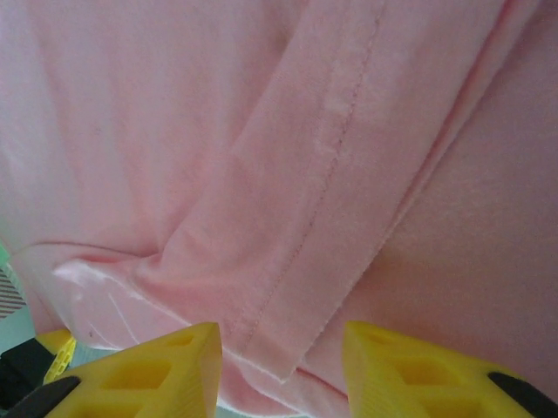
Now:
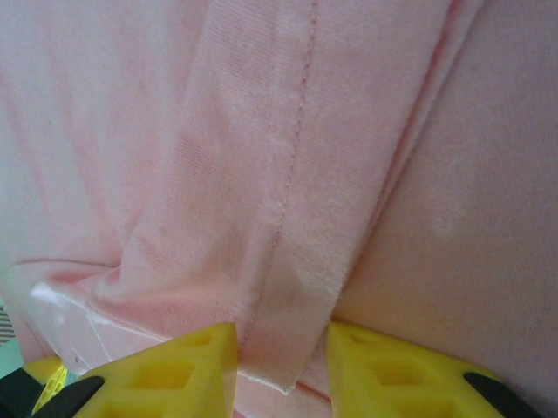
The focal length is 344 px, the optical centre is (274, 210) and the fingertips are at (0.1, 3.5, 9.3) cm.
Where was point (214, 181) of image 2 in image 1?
[254, 198]
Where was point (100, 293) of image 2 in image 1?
[140, 274]
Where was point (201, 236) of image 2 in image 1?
[236, 239]
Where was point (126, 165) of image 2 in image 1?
[172, 175]
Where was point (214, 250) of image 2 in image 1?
[245, 251]
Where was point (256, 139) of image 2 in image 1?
[296, 173]
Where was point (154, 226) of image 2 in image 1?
[197, 226]
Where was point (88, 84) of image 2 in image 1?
[145, 110]
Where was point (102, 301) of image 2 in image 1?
[140, 281]
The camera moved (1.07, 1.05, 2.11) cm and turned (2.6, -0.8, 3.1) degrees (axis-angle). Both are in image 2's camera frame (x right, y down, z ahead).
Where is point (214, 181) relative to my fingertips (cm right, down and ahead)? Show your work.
In image 1: (254, 198)
Lens distortion: small
Corrected for the turn = (254, 198) rotated by (-2.6, 0.8, -3.1) degrees = (259, 215)
Parallax in x = 259 - 214 = 45 px
Pixels from centre = 259 - 274 = -15 px
Depth = (focal length * move right - pixels from centre * move ahead) / parallax = (344 * 1.07 - (-15) * 2.11) / 45 = (368.08 - (-31.65)) / 45 = 399.73 / 45 = 8.9 cm
Right of the camera = (x - centre x) * depth / focal length = (214 - 274) * 8.9 / 344 = -1.6 cm
Down from the camera = (y - centre y) * depth / focal length = (181 - 210) * 8.9 / 344 = -0.8 cm
Offset = (right, down, depth) - fingertips = (-1.6, -0.8, 8.9) - (0.1, 3.5, 9.3) = (-1.7, -4.3, -0.4) cm
Between the fingers? no
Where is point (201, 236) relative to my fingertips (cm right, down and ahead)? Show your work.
In image 1: (236, 239)
Lens distortion: small
Corrected for the turn = (236, 239) rotated by (-2.6, 0.8, -3.1) degrees = (243, 257)
Parallax in x = 243 - 201 = 42 px
Pixels from centre = 243 - 274 = -31 px
Depth = (focal length * move right - pixels from centre * move ahead) / parallax = (344 * 1.07 - (-31) * 2.11) / 42 = (368.08 - (-65.41)) / 42 = 433.49 / 42 = 10.3 cm
Right of the camera = (x - centre x) * depth / focal length = (201 - 274) * 10.3 / 344 = -2.2 cm
Down from the camera = (y - centre y) * depth / focal length = (236 - 210) * 10.3 / 344 = 0.8 cm
Offset = (right, down, depth) - fingertips = (-2.2, 0.8, 10.3) - (0.1, 3.5, 9.3) = (-2.3, -2.7, 1.0) cm
Between the fingers? no
